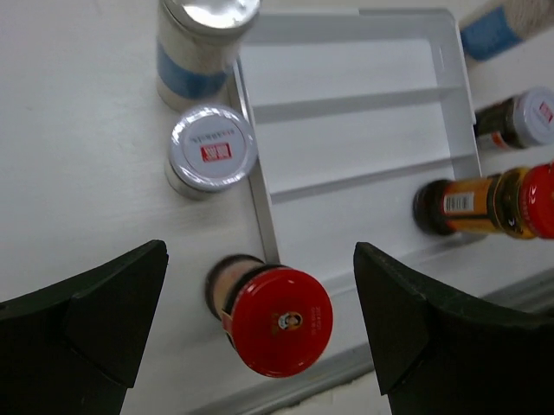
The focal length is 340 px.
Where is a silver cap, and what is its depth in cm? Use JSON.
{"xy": [212, 17], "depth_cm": 18.4}
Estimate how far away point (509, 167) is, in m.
0.462
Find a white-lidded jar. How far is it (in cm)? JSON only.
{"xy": [201, 32], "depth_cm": 18.8}
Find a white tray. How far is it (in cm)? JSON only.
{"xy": [357, 101], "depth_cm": 38.0}
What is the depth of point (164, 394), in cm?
30.8
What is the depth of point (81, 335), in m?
0.085
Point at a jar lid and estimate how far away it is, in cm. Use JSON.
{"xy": [212, 146], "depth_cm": 23.6}
